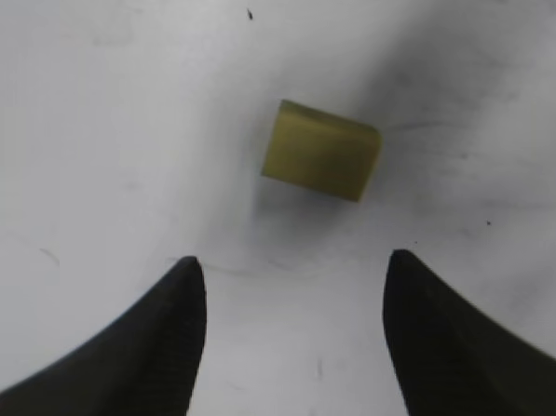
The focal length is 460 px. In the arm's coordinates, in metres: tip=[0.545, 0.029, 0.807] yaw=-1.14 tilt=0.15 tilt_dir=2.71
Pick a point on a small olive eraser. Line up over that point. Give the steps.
Small olive eraser: pixel (326, 153)
Where the gripper would land: (306, 213)
Error right in the picture ≈ 0.005 m
Error up in the picture ≈ 0.028 m
Picture right, in the arm's axes = (cos(yaw), sin(yaw)) = (cos(-1.14), sin(-1.14)) = (0.418, -0.909)
Picture up, in the arm's axes = (-sin(yaw), cos(yaw)) = (0.909, 0.418)
Move = error right · picture right + error up · picture up = 0.005 · (0.418, -0.909) + 0.028 · (0.909, 0.418) = (0.028, 0.007) m
New position = tip + move = (0.545, 0.029) + (0.028, 0.007) = (0.573, 0.036) m
Distance to move = √(0.028² + 0.007²) = 0.029 m
Lined up to begin with (within 0.02 m)? 0.029 ≥ 0.02, so no
